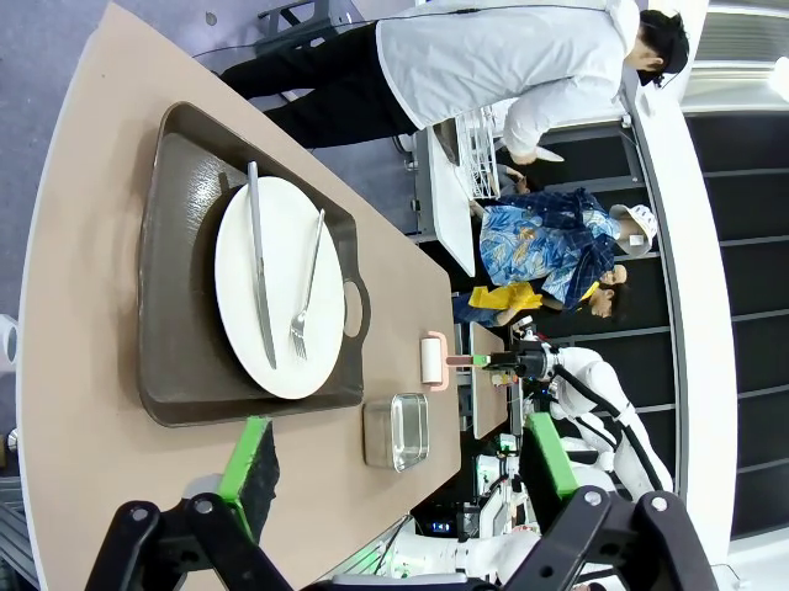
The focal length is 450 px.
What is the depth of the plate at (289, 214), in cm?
50.7
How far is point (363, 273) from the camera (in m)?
0.754
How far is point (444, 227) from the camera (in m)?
1.429
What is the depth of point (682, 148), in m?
3.904
